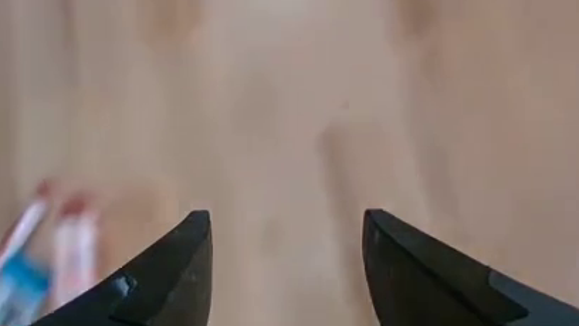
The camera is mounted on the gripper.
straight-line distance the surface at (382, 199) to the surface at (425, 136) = 3.3 cm
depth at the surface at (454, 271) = 7.7 cm
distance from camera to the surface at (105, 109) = 25.4 cm
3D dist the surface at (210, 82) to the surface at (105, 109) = 6.5 cm
